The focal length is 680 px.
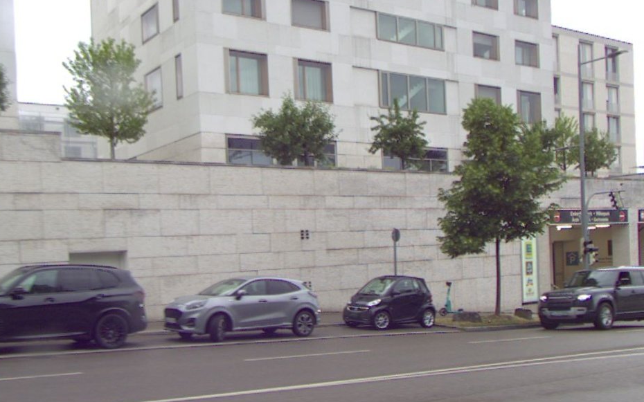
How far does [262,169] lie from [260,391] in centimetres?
1818

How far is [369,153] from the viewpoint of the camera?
36121 millimetres

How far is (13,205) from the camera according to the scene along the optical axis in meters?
19.9

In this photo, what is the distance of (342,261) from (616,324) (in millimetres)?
10515

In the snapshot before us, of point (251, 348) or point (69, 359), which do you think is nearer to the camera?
point (69, 359)

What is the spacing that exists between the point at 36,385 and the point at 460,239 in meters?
16.3

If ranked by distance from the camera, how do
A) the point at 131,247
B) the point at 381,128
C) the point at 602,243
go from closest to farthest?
the point at 131,247 → the point at 381,128 → the point at 602,243

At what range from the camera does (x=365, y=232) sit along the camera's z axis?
2894 cm

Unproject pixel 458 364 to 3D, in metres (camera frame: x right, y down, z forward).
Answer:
(2.10, 2.47, 10.81)

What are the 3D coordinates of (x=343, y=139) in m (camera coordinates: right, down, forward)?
(0.95, -2.92, 35.06)

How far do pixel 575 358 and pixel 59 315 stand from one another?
9758mm

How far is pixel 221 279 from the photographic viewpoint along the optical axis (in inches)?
959

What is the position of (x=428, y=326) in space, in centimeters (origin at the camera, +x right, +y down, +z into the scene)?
(309, 357, 2031)

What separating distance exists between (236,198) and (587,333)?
1271cm

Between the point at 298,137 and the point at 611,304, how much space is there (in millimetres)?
12923

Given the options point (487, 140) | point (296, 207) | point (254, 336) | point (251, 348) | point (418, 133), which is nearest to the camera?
point (251, 348)

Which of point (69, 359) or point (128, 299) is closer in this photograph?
point (69, 359)

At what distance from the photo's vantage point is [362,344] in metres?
14.4

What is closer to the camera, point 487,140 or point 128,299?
point 128,299

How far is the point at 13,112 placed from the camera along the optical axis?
81.4 feet

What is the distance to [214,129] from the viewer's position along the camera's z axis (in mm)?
30263

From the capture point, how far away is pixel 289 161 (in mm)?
27594

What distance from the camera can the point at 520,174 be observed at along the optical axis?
23.0m
